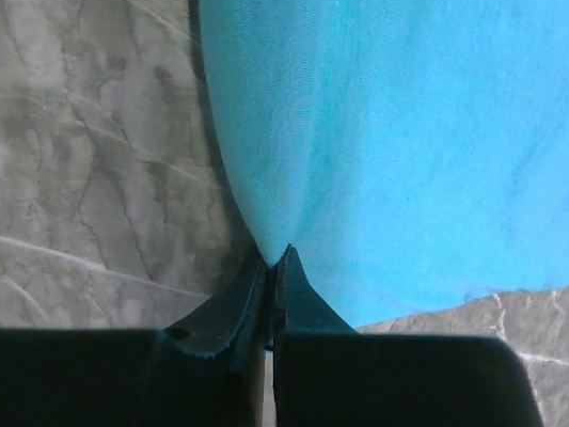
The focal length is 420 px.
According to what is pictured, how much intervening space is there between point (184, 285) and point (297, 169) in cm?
5.7

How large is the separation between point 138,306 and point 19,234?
4.3 cm

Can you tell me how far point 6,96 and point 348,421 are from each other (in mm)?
118

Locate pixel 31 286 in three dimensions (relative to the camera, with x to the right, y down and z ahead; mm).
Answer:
(-78, 23, 130)

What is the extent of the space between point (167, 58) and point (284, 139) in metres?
0.04

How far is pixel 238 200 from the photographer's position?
5.30 inches

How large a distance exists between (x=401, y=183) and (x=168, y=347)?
0.413 ft

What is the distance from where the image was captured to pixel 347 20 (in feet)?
0.40

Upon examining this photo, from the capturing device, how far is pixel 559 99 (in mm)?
150

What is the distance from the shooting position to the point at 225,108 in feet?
0.40

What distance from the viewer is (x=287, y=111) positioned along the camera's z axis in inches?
4.89

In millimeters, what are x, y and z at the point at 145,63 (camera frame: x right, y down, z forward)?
(-38, -41, 114)

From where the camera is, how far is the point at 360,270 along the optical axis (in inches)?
6.31

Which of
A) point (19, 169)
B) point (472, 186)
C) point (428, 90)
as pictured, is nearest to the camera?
point (19, 169)

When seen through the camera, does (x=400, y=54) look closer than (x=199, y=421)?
No

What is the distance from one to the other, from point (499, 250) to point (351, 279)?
0.07 m

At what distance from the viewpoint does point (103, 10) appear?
0.349 feet

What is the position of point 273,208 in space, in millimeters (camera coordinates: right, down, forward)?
(-3, -2, 136)

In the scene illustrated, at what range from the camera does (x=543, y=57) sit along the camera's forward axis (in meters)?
0.14

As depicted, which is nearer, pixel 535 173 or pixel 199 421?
pixel 199 421

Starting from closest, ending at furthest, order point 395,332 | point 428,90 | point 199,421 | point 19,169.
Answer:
point 199,421
point 19,169
point 428,90
point 395,332

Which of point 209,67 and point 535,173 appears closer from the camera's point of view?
point 209,67

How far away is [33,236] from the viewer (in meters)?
0.12
